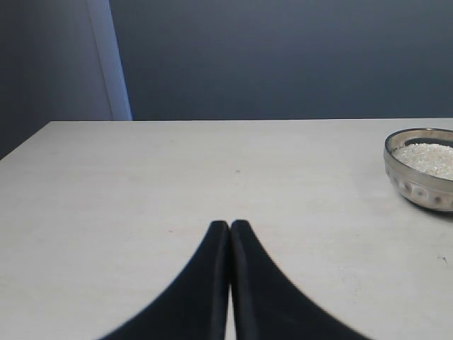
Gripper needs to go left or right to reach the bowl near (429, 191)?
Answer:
Pretty sure it's right.
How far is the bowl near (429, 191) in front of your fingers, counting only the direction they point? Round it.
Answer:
I'd say 27 cm.
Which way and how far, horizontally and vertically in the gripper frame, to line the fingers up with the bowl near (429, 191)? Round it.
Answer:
Move the gripper 24 cm to the right and 11 cm down.
